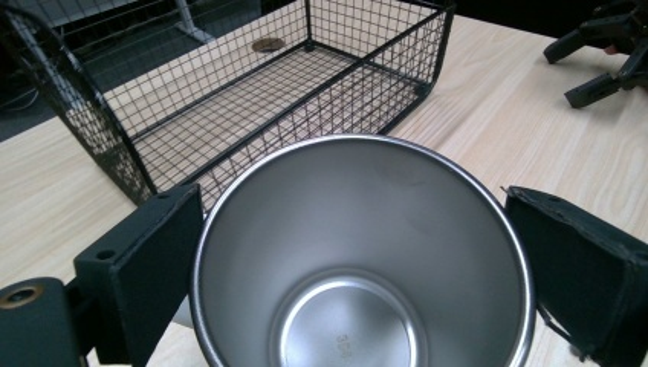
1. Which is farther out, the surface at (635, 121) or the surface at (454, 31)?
The surface at (454, 31)
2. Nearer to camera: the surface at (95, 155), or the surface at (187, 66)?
The surface at (95, 155)
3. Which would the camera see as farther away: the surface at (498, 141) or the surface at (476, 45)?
The surface at (476, 45)
